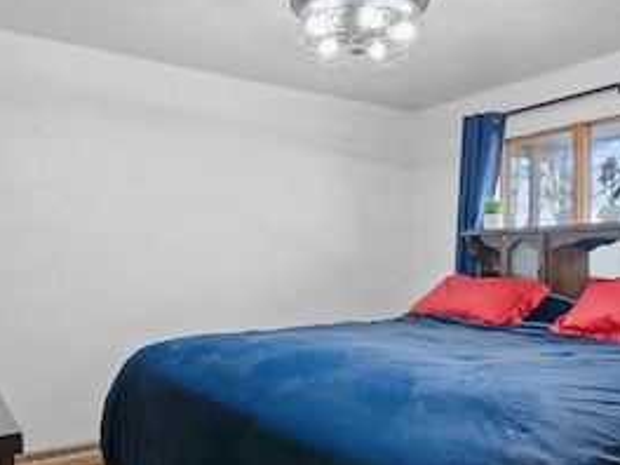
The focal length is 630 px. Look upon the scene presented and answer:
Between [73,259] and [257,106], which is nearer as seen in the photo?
[73,259]

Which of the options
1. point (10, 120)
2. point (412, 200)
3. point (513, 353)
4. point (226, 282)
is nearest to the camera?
point (513, 353)

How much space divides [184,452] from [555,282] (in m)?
2.41

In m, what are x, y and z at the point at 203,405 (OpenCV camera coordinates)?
(-0.33, 0.55, 1.96)

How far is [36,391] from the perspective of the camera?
11.0 ft

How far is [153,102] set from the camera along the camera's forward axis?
12.5 feet

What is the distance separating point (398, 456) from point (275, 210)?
3.05m

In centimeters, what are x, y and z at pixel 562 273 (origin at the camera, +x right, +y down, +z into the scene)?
(145, 24, 353)

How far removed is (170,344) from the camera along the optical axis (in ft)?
8.37

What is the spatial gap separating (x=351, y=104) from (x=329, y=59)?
2165 mm

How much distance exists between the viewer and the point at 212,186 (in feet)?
13.1

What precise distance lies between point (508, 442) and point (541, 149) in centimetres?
313

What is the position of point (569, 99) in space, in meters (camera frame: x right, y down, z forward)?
(1.56, -0.79, 3.74)

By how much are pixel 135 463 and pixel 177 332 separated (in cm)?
146

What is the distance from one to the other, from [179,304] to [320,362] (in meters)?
2.03

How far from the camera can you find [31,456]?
3.32m

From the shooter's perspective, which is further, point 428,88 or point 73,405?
point 428,88

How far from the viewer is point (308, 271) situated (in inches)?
172

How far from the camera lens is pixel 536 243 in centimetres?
365

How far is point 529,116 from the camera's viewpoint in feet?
13.2

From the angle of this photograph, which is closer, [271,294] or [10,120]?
[10,120]

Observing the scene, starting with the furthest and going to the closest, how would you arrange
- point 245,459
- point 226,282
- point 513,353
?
point 226,282 > point 513,353 > point 245,459

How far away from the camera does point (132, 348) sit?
367 cm
